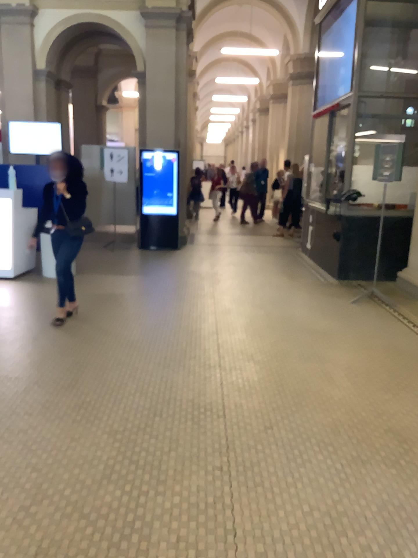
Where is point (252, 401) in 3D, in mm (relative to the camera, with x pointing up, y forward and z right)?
(-844, 3094, 293)

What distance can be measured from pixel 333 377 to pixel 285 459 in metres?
1.15

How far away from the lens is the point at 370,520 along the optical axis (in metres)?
2.06

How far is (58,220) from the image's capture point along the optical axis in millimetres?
4488

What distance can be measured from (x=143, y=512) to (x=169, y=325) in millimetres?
2499

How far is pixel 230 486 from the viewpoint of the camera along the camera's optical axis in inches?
88.8

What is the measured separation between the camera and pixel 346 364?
3.70m

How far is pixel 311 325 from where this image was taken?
15.0 ft

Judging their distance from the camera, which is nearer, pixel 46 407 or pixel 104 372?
pixel 46 407

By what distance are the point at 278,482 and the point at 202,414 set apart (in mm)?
735

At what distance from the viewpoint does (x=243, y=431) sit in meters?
2.73

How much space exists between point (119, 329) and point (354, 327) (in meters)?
2.25

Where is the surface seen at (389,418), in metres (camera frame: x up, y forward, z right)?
(-0.90, 2.91, 1.12)

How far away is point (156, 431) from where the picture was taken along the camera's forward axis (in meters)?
2.69

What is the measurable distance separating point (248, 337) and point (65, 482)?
7.45 ft

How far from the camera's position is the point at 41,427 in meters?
2.70

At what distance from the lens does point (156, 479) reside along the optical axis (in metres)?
2.29

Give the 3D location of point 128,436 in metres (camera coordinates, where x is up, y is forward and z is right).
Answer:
(-0.92, 2.64, -0.45)

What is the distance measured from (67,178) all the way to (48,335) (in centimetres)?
146
